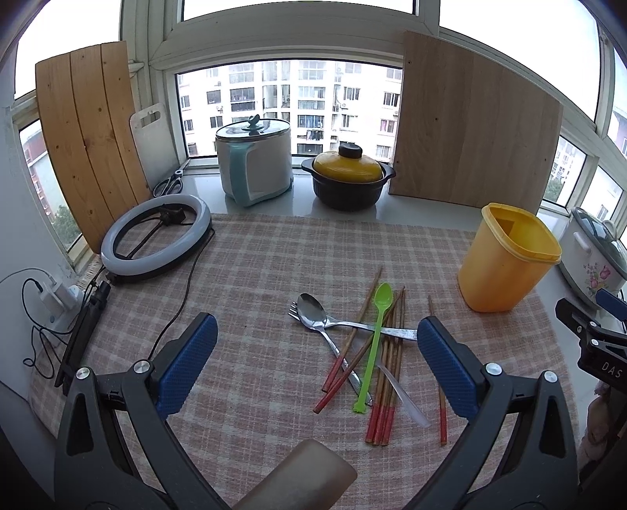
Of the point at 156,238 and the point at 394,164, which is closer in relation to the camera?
the point at 156,238

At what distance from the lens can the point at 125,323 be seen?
272 millimetres

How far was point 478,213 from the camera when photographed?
1.773 feet

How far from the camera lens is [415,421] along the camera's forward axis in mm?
204

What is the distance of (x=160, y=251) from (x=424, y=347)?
0.386 meters

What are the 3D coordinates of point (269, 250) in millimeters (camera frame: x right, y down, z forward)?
(-76, 4, 403)

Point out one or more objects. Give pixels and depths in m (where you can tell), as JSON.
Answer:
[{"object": "metal spoon", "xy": [314, 312], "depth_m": 0.307}, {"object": "yellow container", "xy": [506, 259], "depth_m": 0.235}, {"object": "white-and-teal pot", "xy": [255, 161], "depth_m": 0.434}, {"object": "fork", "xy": [295, 312], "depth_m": 0.317}, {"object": "ring light", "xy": [157, 239]}, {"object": "green plastic spoon", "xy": [375, 341], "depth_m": 0.269}]

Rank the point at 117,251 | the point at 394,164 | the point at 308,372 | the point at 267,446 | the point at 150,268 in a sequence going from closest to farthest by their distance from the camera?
1. the point at 267,446
2. the point at 308,372
3. the point at 150,268
4. the point at 117,251
5. the point at 394,164

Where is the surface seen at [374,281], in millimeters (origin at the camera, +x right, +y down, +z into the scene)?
(91, 51, 356)

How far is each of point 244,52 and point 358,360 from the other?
2.175 ft

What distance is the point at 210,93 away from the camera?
0.535m

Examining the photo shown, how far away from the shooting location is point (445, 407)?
20.9cm

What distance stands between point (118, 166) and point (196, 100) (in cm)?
30.5

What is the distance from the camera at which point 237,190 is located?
1.435 feet

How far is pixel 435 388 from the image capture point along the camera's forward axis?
232 millimetres

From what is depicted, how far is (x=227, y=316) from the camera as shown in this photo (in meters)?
0.304

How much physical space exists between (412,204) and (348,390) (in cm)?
45.1

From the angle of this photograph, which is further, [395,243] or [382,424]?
[395,243]
